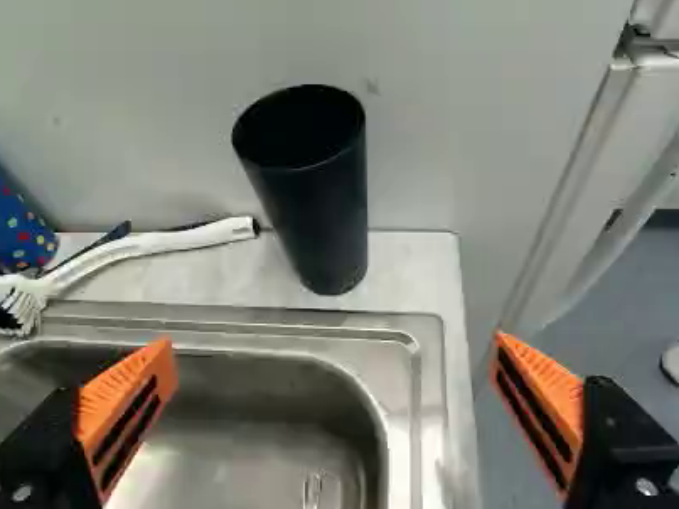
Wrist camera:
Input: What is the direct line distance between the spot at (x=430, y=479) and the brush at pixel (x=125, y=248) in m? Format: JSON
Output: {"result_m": 0.360}
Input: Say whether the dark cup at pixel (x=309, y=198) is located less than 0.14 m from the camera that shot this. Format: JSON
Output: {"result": false}
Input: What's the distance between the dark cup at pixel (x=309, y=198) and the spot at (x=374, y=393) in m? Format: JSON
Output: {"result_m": 0.170}
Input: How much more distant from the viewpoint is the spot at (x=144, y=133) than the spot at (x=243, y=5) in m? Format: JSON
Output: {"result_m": 0.093}
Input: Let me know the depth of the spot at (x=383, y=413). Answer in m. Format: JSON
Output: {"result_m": 0.317}
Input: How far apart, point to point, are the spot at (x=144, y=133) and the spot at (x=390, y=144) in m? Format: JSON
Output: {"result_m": 0.214}
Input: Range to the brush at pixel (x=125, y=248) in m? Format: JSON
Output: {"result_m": 0.420}
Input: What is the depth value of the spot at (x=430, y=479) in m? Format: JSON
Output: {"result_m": 0.288}
